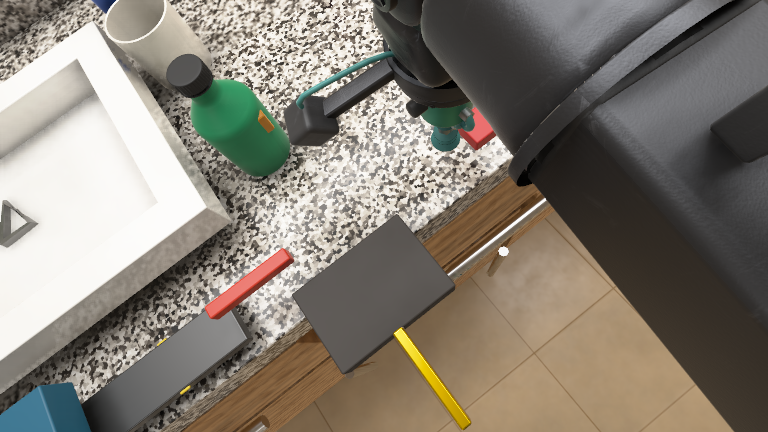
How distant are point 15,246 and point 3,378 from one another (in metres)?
0.156

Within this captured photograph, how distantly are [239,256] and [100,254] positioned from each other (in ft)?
0.431

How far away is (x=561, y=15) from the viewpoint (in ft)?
0.348

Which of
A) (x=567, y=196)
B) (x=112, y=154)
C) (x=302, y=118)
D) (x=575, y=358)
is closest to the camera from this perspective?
(x=567, y=196)

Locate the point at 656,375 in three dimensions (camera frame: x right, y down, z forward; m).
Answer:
(0.785, 0.459, 1.150)

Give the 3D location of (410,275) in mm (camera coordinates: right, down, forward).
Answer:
(25, 55, 372)

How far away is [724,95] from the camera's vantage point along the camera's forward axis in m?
0.097

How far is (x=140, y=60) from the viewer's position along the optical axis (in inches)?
19.09

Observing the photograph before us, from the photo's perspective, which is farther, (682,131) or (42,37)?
(42,37)

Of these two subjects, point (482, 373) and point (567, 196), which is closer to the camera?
point (567, 196)

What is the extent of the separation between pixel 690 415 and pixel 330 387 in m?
1.020

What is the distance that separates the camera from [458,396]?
1214 millimetres

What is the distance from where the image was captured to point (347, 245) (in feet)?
1.453

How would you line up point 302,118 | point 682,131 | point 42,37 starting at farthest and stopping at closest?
1. point 42,37
2. point 302,118
3. point 682,131

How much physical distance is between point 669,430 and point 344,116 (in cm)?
126.4

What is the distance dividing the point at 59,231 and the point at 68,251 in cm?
3.1

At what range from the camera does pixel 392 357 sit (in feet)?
4.187

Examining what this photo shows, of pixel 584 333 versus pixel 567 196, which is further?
pixel 584 333

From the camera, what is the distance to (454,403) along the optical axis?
1.016 ft

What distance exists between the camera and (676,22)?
91 mm

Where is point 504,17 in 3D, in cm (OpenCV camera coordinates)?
(3.5, -5.7, 11.5)

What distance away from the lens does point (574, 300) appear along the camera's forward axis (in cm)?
124.2

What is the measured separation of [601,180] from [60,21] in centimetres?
81.9
